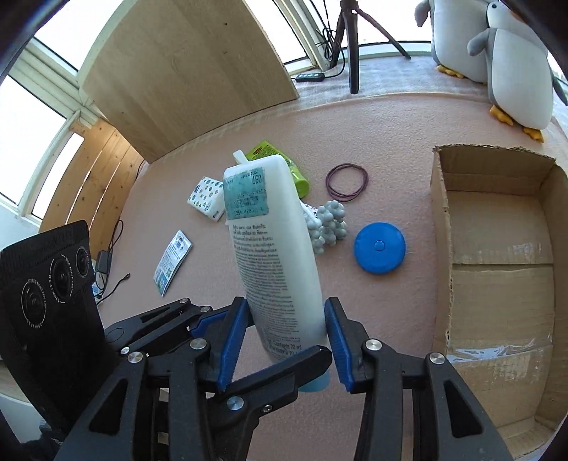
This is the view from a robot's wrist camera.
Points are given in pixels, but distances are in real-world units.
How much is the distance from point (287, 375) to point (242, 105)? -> roughly 47.2 cm
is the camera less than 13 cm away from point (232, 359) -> yes
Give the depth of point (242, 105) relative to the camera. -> roughly 38.3 cm
